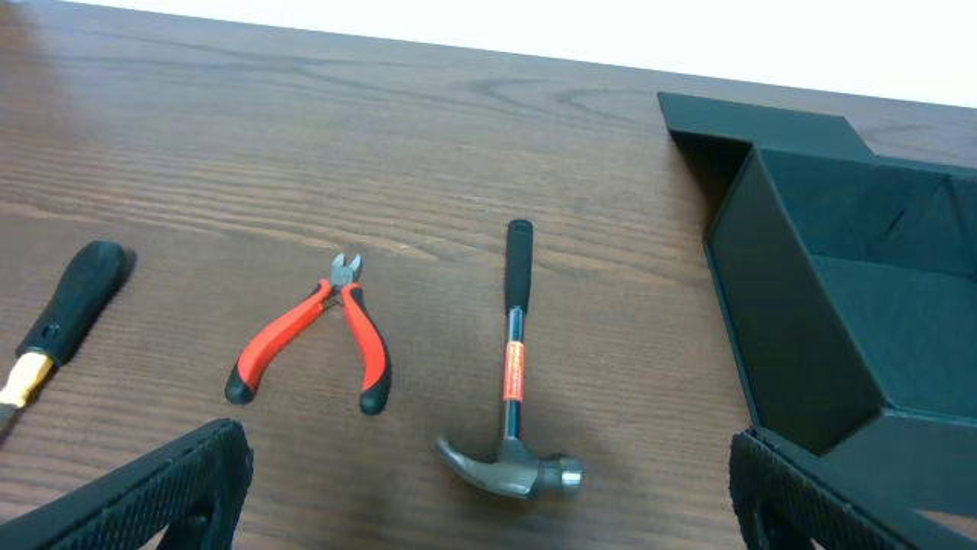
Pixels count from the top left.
Would pulling the hammer near (521,475) toward the black handle near (96,272) mean dragging it to the right in the image?
No

Suppose a robot drags the black handle near (96,272) a little to the right. Relative to the image, is that toward the centre or away from the centre?
Toward the centre

With y pointing up, when moving the mouse from the black handle near (96,272) to the hammer near (521,475), is the vertical offset positive or negative?
Negative

